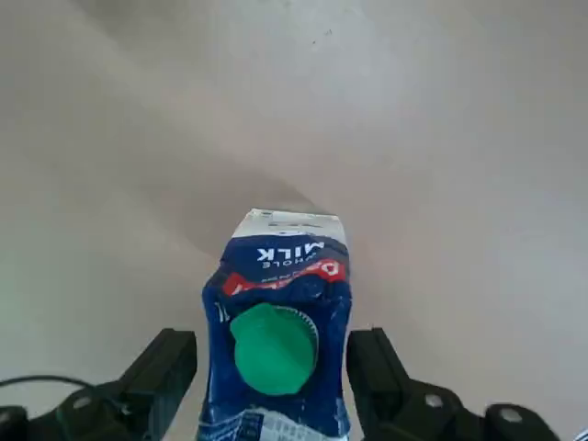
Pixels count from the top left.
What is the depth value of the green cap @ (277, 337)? Relative to the camera, the green cap @ (277, 337) sits at a depth of 5 in.
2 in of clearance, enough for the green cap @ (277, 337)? yes
